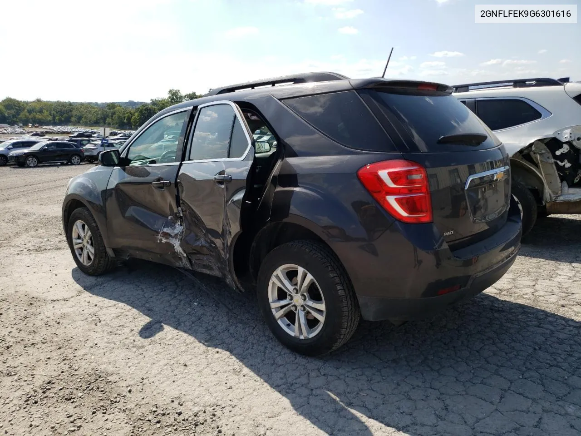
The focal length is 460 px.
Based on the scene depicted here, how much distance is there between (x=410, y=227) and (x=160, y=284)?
302cm

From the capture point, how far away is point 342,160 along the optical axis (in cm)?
281

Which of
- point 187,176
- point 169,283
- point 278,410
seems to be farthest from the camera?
point 169,283

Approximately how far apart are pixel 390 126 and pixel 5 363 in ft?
10.3

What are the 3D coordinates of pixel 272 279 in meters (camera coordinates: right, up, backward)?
(-0.13, -0.44, -3.23)

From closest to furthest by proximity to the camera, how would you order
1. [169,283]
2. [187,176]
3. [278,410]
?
1. [278,410]
2. [187,176]
3. [169,283]

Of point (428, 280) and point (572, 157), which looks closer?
point (428, 280)

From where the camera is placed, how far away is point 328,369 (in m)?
3.01

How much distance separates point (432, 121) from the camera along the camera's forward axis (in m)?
2.97

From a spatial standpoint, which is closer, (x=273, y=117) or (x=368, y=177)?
(x=368, y=177)

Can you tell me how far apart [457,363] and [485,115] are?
4356 mm

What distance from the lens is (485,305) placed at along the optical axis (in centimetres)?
387

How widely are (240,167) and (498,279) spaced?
1.96 meters

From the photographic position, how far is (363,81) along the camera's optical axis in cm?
297

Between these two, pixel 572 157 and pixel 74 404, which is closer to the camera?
pixel 74 404

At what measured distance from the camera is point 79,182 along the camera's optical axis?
197 inches

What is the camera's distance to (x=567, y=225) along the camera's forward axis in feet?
21.4

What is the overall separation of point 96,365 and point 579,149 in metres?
5.39

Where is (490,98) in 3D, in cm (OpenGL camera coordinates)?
(274, 164, -626)

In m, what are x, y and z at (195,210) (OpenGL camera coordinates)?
(-0.77, 0.06, -3.68)

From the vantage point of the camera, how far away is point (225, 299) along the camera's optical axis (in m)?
4.25

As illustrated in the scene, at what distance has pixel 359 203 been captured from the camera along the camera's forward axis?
2697 mm

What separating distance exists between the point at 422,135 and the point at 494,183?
72 cm
